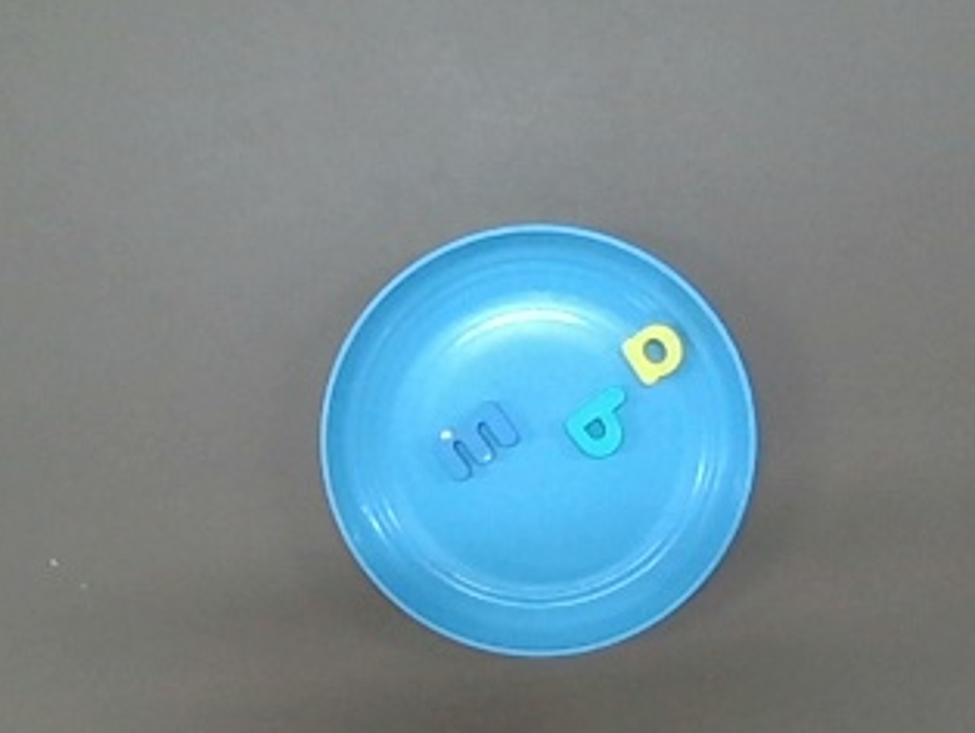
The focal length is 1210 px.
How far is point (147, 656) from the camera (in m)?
0.58
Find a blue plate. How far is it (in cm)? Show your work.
Location: (535, 427)
Edge pixels: (324, 442), (756, 442)
Size in pixels = 756 - 324 = 432 px
Physical size: about 19.6 cm
Distance from the camera = focal length * physical size / size in pixels = 1210 * 19.6 / 432 = 54.9 cm
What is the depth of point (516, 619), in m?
0.56
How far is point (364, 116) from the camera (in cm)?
55.6
